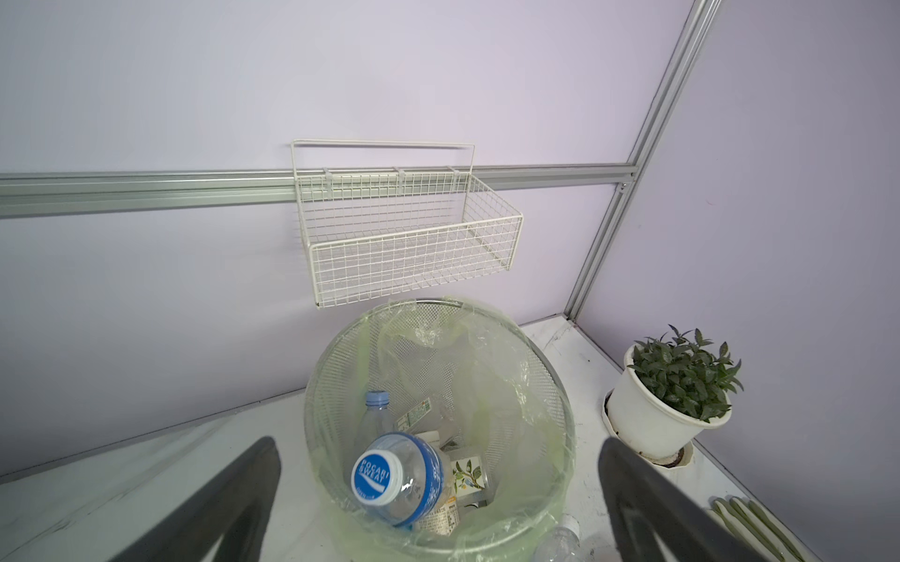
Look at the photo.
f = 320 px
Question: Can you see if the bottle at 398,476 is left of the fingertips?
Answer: yes

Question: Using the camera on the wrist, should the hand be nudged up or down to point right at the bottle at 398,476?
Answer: Shift down, then it points at the bottle at 398,476.

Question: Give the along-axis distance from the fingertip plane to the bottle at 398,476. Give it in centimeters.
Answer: The bottle at 398,476 is 7.6 cm ahead.

